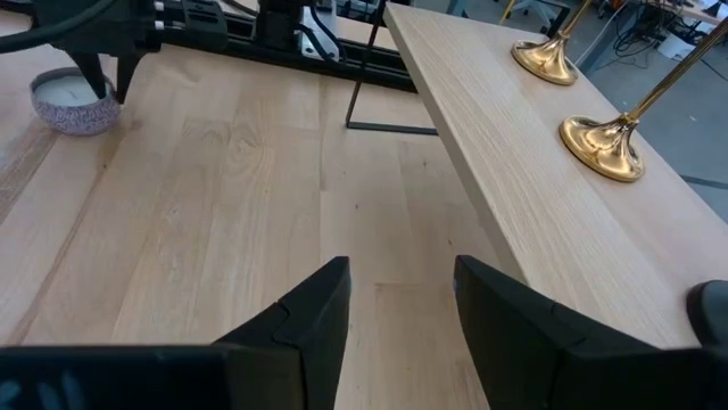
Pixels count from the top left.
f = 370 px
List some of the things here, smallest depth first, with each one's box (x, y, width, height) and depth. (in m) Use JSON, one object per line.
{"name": "brass candlestick", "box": [560, 18, 168, 164], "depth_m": 0.254}
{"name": "brass candlestick", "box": [512, 0, 78, 85], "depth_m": 0.329}

